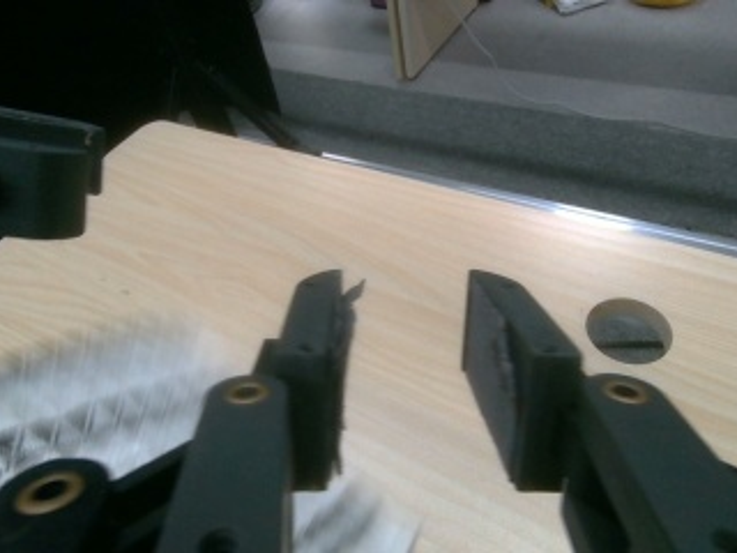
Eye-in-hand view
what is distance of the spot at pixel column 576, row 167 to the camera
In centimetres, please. about 132.1 cm
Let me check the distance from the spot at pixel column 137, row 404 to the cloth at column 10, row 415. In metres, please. about 0.098 m
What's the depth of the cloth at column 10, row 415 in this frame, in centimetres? about 35.2 cm
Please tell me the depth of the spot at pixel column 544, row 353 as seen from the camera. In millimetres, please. about 71 mm
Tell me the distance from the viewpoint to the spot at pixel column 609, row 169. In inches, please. about 51.1 in
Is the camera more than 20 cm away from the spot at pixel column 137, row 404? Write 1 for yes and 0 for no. 1
